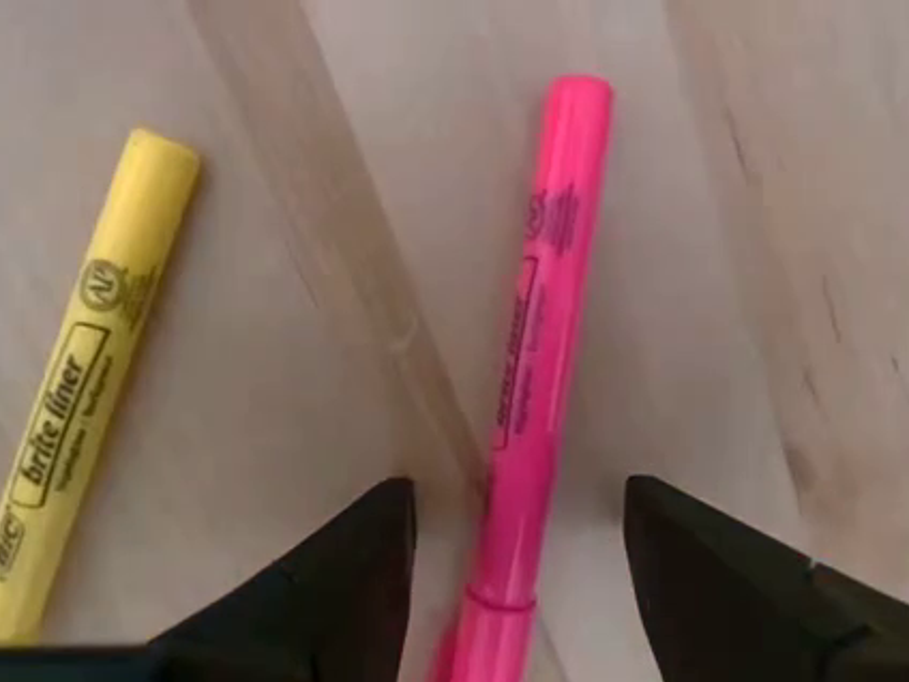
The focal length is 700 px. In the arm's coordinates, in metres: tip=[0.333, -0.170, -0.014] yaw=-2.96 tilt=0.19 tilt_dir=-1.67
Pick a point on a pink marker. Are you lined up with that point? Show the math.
Pink marker: at (524, 408)
Spot straight below the gripper: (524, 514)
Error right in the image: about -0.002 m
Error up in the image: about 0.020 m
Image right, in the arm's axes = (cos(yaw), sin(yaw)) = (cos(-2.96), sin(-2.96)) = (-0.984, -0.181)
Image up, in the arm's axes = (-sin(yaw), cos(yaw)) = (0.181, -0.984)
Move = error right * image right + error up * image up = -0.002 * (-0.984, -0.181) + 0.020 * (0.181, -0.984) = (0.006, -0.019) m
New position = tip + move = (0.333, -0.170) + (0.006, -0.019) = (0.339, -0.189) m
Length of the move = sqrt(0.006^2 + (-0.019)^2) = 0.01992 m
Lined up (within 0.02 m)? 0.01992 < 0.02, so yes
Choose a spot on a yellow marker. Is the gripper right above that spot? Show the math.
Yellow marker: at (69, 408)
Spot straight below the gripper: (524, 514)
Error right in the image: about -0.062 m
Error up in the image: about 0.021 m
Image right, in the arm's axes = (cos(yaw), sin(yaw)) = (cos(-2.96), sin(-2.96)) = (-0.984, -0.181)
Image up, in the arm's axes = (-sin(yaw), cos(yaw)) = (0.181, -0.984)
Move = error right * image right + error up * image up = -0.062 * (-0.984, -0.181) + 0.021 * (0.181, -0.984) = (0.065, -0.009) m
New position = tip + move = (0.333, -0.170) + (0.065, -0.009) = (0.398, -0.179) m
Length of the move = sqrt(0.065^2 + (-0.009)^2) = 0.066 m
Lined up (within 0.02 m)? 0.066 >= 0.02, so no
